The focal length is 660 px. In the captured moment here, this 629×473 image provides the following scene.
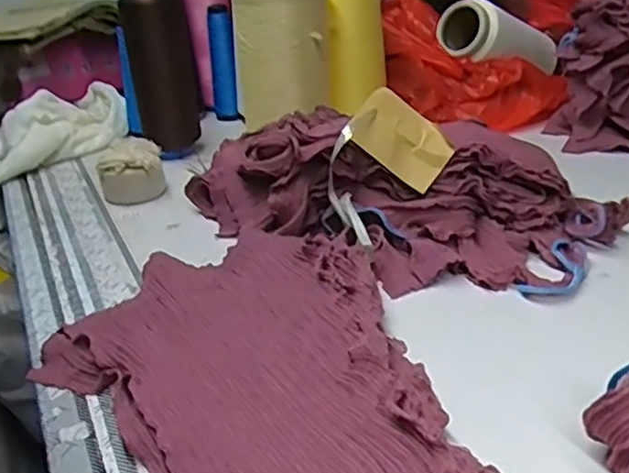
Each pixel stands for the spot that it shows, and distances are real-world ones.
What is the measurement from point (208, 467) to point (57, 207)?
1.704 ft

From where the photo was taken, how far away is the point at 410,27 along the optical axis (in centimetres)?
95.6

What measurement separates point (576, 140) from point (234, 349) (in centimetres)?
58.3

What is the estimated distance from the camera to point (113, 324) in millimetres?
499

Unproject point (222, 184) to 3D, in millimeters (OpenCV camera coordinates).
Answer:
(-98, -55, 699)

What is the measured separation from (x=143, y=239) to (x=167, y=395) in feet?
1.04

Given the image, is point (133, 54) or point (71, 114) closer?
point (133, 54)

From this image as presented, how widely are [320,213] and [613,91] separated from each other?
400mm

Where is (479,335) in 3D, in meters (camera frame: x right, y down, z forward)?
(0.125, 0.076, 0.503)

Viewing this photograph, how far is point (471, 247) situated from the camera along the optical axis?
1.949 feet

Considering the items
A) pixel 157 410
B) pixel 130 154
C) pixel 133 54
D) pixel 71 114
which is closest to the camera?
pixel 157 410

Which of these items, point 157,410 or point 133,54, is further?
point 133,54

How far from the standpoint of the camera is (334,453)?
366mm

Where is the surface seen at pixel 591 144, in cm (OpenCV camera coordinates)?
(34.7, -11.5, 83.9)

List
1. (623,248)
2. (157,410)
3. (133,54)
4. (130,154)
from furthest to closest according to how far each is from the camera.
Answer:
(133,54) → (130,154) → (623,248) → (157,410)

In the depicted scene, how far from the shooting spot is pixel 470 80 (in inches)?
36.84

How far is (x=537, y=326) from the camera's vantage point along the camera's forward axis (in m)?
0.52

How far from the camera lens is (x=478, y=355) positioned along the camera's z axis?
0.48 meters

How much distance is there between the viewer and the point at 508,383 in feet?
1.49

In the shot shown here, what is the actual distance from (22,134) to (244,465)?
0.72 metres

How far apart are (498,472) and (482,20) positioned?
709 mm

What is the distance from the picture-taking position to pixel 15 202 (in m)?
0.81

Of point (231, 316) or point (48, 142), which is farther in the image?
point (48, 142)
